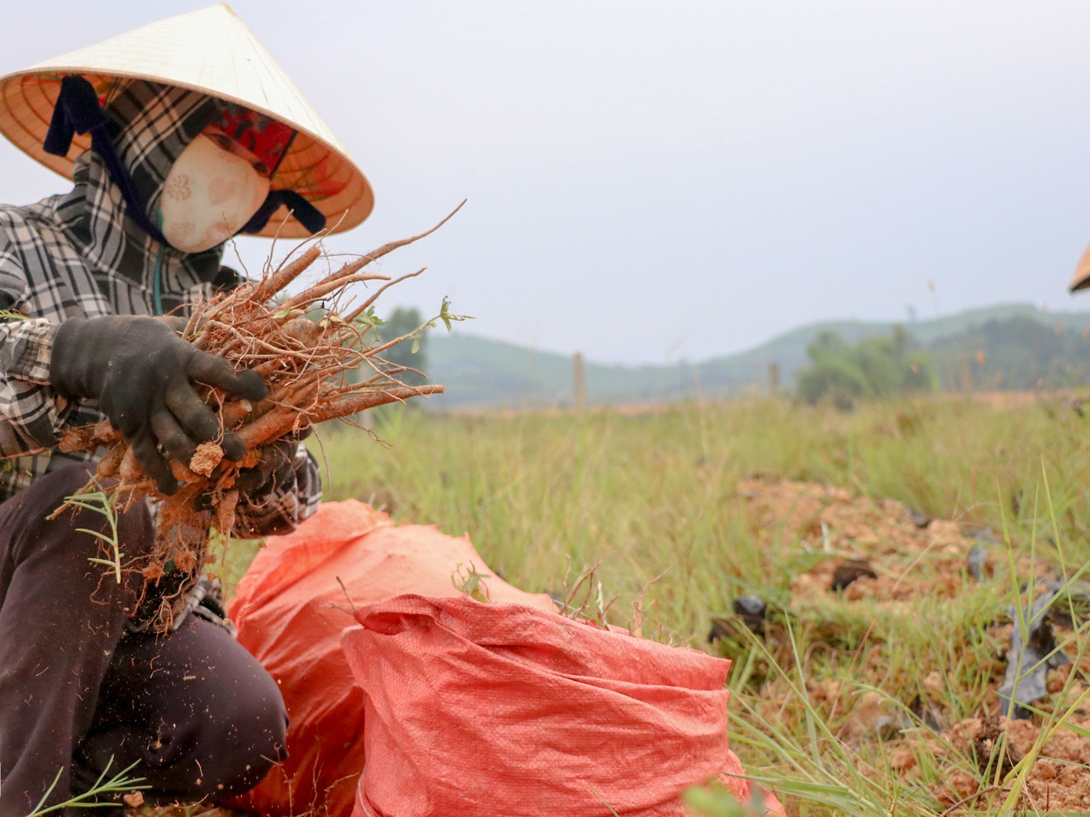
1. What distance is the face mask from the camera at (cm)?
125.3 centimeters.
2. What's the z-distance of the bundle of roots from the camera (cm)?
102.5 centimeters.
3. Find the depth of the point at (124, 124). Use cm.
125.7 centimeters.
4. The point at (128, 297) is further than the point at (464, 685) by how much (cm)?
32.7 centimeters.
